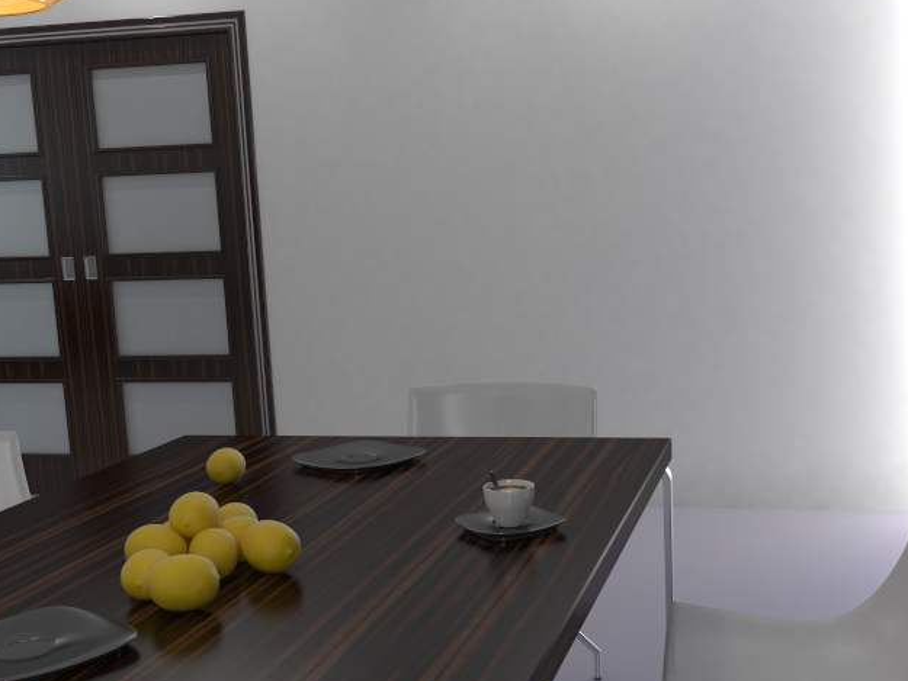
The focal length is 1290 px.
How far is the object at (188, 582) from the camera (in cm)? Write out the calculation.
Endpoints: (147, 582), (219, 582)
Actual span ≈ 9.6 cm
Span in pixels = 219 − 147 = 72 px
Depth = focal length × actual span / span in pixels = 1290 × 9.6 / 72 = 172.0 cm
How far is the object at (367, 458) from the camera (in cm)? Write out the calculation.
Endpoints: (295, 454), (423, 453)
Actual span ≈ 25.9 cm
Span in pixels = √((423 − 295)² + (454 − 453)²) = 128 px
Depth = focal length × actual span / span in pixels = 1290 × 25.9 / 128 = 261.0 cm
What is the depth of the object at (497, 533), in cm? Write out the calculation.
Endpoints: (460, 525), (565, 518)
Actual span ≈ 16.8 cm
Span in pixels = √((565 − 460)² + (525 − 518)²) = 105 px
Depth = focal length × actual span / span in pixels = 1290 × 16.8 / 105 = 206.4 cm
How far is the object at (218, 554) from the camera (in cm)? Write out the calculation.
Endpoints: (196, 534), (236, 564)
Actual span ≈ 7.3 cm
Span in pixels = √((236 − 196)² + (564 − 534)²) = 50 px
Depth = focal length × actual span / span in pixels = 1290 × 7.3 / 50 = 188.3 cm
